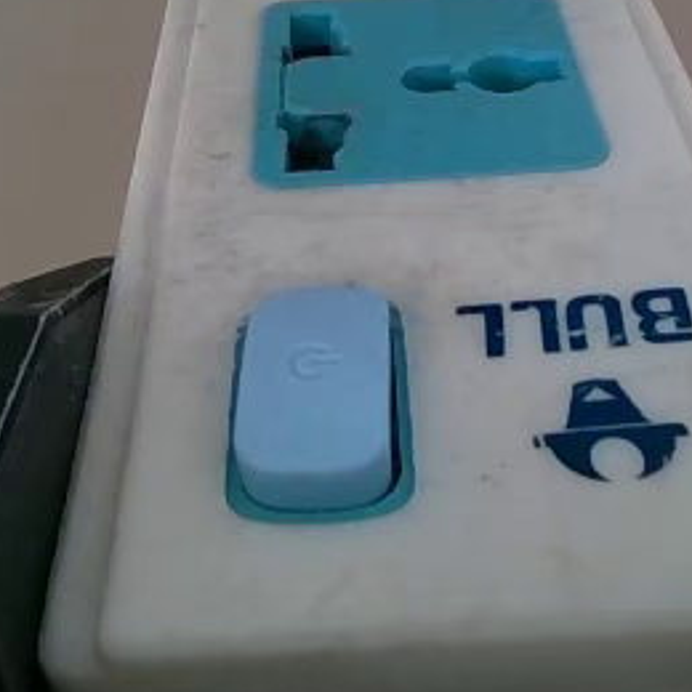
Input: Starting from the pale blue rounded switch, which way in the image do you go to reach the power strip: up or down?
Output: up
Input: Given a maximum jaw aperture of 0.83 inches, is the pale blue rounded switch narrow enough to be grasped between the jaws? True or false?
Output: true
